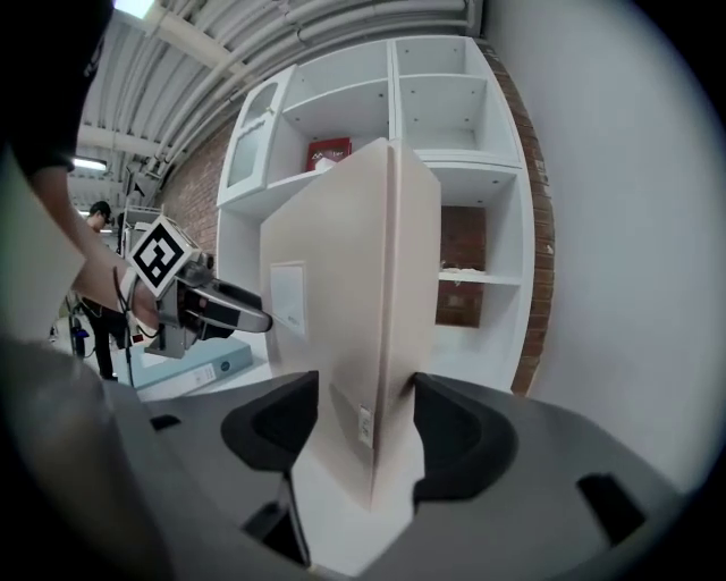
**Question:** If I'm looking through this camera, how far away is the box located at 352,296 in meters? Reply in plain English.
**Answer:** The camera is 0.083 m from the box located at 352,296.

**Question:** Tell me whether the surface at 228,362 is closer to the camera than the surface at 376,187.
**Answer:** No

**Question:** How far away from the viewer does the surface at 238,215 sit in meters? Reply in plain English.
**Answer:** I'd estimate 0.624 m.

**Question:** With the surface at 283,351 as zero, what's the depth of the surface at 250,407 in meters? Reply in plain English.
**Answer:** Estimated -0.093 m.

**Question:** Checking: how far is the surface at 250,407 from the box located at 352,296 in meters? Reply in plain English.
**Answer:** It comes to 0.063 m.

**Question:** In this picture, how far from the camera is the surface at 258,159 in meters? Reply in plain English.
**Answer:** 0.433 m.

